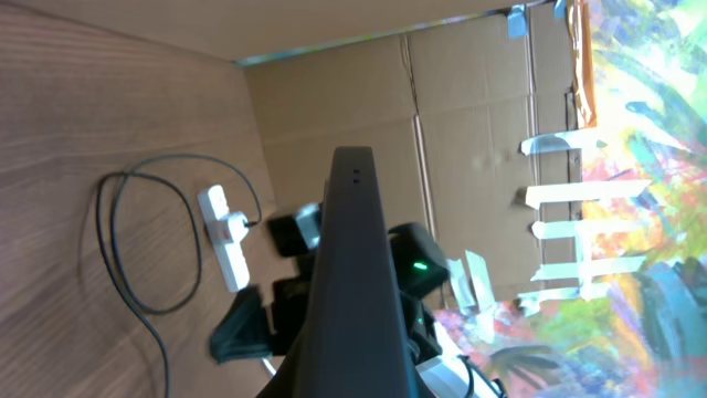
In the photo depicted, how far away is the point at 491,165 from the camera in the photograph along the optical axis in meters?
0.972

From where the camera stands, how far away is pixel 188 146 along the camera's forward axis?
2.087 ft

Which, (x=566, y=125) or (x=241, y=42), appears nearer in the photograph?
(x=241, y=42)

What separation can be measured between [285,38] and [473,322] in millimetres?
942

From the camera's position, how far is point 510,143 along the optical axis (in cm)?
95.3

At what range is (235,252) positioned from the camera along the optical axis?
0.690 metres

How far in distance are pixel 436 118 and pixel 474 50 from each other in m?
0.190

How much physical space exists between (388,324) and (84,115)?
1.638 ft

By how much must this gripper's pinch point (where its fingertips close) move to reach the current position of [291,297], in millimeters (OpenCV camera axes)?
(-59, 59, 244)

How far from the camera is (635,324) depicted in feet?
3.507

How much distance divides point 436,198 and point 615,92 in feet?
1.717

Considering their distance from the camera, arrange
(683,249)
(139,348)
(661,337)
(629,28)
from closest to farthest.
(139,348), (629,28), (683,249), (661,337)

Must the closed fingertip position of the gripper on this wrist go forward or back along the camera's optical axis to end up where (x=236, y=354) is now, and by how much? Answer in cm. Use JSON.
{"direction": "forward", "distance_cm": 18.8}

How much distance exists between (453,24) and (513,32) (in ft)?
0.490

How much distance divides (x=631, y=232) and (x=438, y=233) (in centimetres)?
53.9

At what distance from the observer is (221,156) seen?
0.754 metres

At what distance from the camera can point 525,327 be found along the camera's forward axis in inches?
42.91

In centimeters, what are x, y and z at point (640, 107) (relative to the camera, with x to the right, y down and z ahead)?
(73.4, -23.6, 91.3)

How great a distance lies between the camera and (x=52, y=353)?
0.340 metres

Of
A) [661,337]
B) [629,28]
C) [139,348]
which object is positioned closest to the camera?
[139,348]

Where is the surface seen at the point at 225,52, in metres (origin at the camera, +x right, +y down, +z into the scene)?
(-0.281, -0.320, 0.777)

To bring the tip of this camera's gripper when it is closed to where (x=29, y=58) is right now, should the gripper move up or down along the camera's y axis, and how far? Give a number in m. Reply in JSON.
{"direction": "up", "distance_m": 0.180}

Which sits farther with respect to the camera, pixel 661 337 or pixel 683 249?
pixel 661 337

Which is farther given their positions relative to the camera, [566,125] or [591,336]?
[591,336]

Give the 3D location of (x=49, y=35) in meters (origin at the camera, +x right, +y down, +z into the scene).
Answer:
(-0.341, -0.183, 0.397)

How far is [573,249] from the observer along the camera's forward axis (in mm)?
1018

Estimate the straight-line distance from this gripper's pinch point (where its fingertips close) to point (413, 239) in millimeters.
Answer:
279
